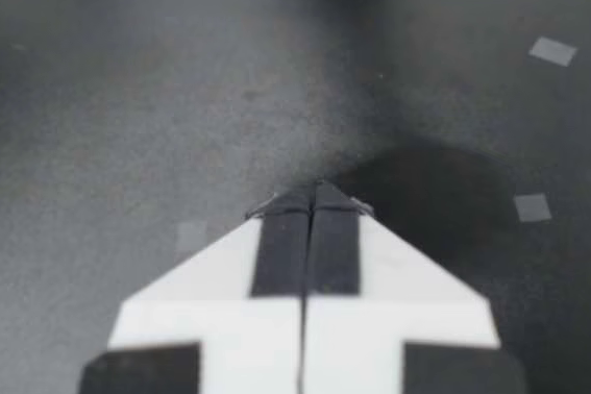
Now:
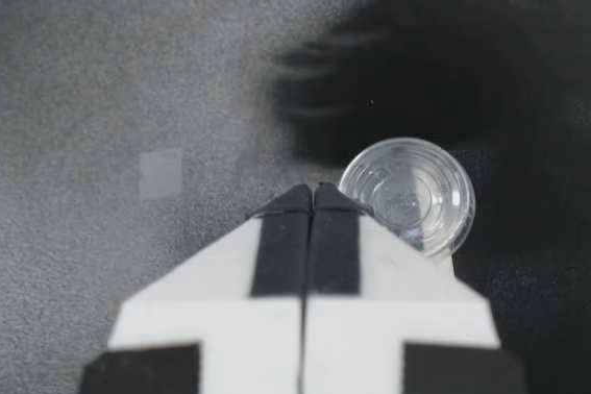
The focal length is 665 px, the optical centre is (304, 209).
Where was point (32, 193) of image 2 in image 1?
[105, 243]
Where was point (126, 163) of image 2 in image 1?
[169, 228]
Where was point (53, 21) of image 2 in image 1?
[126, 138]
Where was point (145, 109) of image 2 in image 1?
[184, 196]
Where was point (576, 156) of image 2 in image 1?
[451, 237]
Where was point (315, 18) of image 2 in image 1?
[297, 147]
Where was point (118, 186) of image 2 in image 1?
[163, 242]
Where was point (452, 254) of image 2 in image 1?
hidden
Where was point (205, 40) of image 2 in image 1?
[226, 156]
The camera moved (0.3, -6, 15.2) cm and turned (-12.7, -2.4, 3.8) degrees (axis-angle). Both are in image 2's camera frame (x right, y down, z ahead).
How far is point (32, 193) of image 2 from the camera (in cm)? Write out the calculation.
Match in image 1: (105, 243)
Lens distortion: small
With the camera's turn undone = (105, 243) rotated by (12.7, 2.4, -3.8) degrees = (131, 107)
Shift in x = 131 - 32 = 99 px
Pixels from centre = 131 - 304 = -173 px
Depth = (focal length × move right - pixels from centre × move ahead) / shift = (665 × 0.3 - (-173) × 15.2) / 99 = (199.5 - (-2629.6)) / 99 = 2829.1 / 99 = 28.6 cm
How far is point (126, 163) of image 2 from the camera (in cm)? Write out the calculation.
Match in image 1: (169, 228)
Lens distortion: small
With the camera's turn undone = (169, 228) rotated by (12.7, 2.4, -3.8) degrees = (192, 88)
Shift in y = 88 - 163 = -75 px
Pixels from centre = 88 - 209 = -121 px
Depth = (focal length × move down - pixels from centre × move ahead) / shift = (665 × (-6) - (-121) × 15.2) / (-75) = (-3990 - (-1839.2)) / (-75) = -2150.8 / (-75) = 28.7 cm
